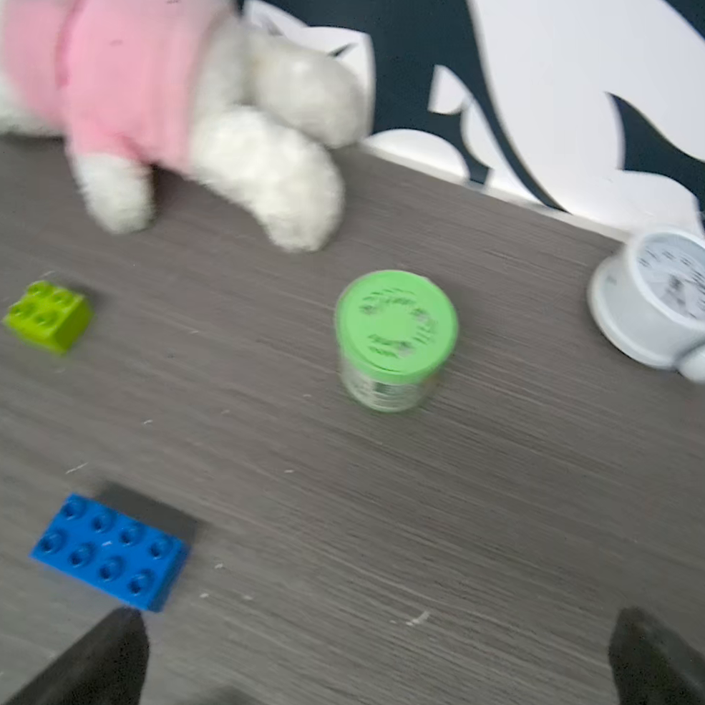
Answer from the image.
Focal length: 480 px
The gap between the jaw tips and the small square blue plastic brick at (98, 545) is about 202 mm.
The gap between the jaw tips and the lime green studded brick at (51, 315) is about 294 mm.
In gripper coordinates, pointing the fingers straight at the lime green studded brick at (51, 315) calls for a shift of 209 mm to the left and 21 mm down.
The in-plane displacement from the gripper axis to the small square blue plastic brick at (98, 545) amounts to 144 mm to the left and 92 mm down.
